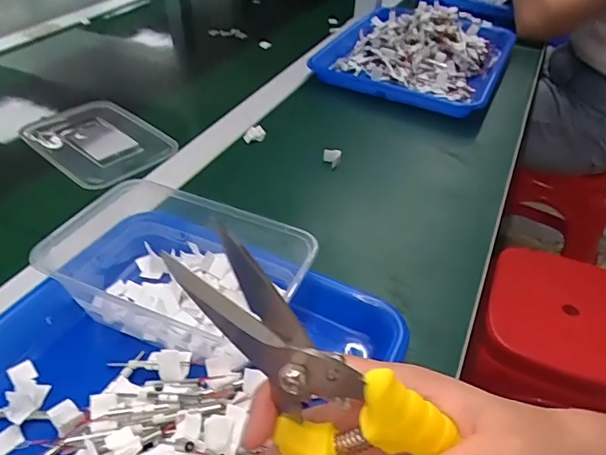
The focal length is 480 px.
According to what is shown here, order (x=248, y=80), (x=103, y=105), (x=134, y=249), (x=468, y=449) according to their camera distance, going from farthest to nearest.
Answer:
(x=248, y=80), (x=103, y=105), (x=134, y=249), (x=468, y=449)

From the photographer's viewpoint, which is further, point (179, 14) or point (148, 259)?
point (179, 14)

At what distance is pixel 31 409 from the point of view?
287 mm

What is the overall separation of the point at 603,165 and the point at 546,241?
1.829 feet

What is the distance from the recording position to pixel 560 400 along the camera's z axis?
2.358 ft

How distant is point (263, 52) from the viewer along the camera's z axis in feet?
2.578

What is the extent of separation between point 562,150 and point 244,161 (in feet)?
2.750

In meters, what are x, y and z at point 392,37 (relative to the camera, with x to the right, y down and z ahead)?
(0.144, -0.306, 0.770)

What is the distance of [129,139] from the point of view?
1.803ft

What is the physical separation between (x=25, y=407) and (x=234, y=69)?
2.328ft

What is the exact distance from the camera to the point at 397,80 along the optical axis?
660 mm

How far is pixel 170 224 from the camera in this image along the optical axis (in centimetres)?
39.0

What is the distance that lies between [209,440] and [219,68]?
0.770 m

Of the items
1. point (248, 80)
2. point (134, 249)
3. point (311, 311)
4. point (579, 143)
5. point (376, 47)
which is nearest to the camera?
point (311, 311)

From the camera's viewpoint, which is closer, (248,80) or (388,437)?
(388,437)

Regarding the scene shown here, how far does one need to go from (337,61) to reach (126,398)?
565mm

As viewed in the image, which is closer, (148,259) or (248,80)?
(148,259)

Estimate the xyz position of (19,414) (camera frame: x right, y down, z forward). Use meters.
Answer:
(-0.168, 0.110, 0.281)

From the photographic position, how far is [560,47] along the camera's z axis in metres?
1.050

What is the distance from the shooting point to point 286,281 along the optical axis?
1.188 ft

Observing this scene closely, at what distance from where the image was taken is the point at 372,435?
0.176 m

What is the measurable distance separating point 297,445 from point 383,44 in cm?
69.8

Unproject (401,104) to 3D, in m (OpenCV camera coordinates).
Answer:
(0.129, -0.162, 0.625)
